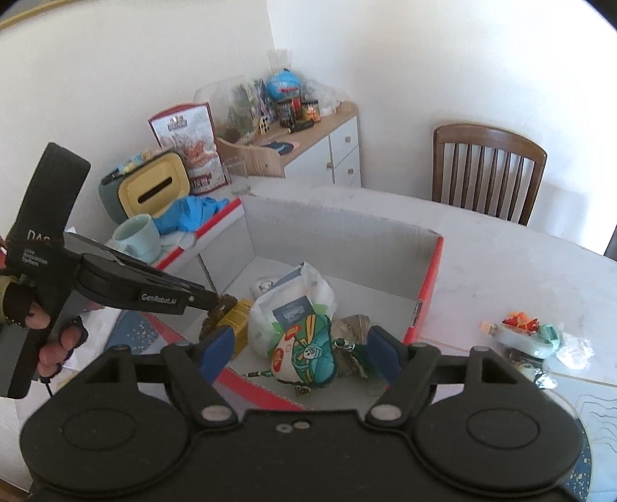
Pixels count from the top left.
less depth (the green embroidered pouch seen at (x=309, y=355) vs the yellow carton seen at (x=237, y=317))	the green embroidered pouch
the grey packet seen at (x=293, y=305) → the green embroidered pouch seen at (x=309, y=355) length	0.096 m
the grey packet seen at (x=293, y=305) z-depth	0.313 m
